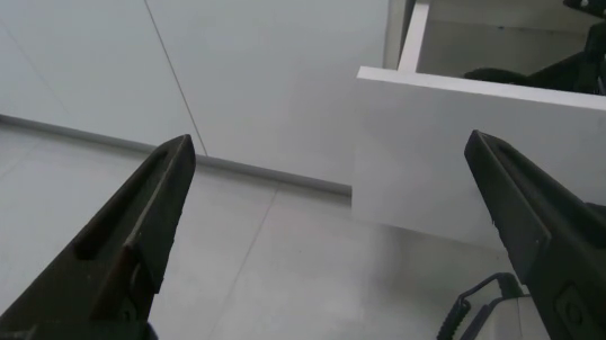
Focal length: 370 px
[request] Give the depth of pixel (30, 47) relative to the camera. Use a full sentence.
[reply] Pixel (30, 47) is at a depth of 29.2 in.
[request] Give the depth of pixel (20, 315) relative to the camera. Use a full sentence.
[reply] Pixel (20, 315) is at a depth of 2.7 in.
[request] Give the depth of pixel (21, 30) relative to the camera. Use a full sentence.
[reply] Pixel (21, 30) is at a depth of 28.1 in.
[request] Give the depth of pixel (38, 118) relative to the camera. Use a full sentence.
[reply] Pixel (38, 118) is at a depth of 36.7 in.
[request] Give the depth of pixel (363, 161) relative to the camera. Use a full sentence.
[reply] Pixel (363, 161) is at a depth of 15.2 in.
[request] Give the depth of pixel (137, 152) relative to the camera. Use a full sentence.
[reply] Pixel (137, 152) is at a depth of 39.3 in.
[request] What distance is pixel (131, 3) from the camera at? Use a full sentence.
[reply] In camera coordinates, pixel (131, 3) has a depth of 23.2 in.
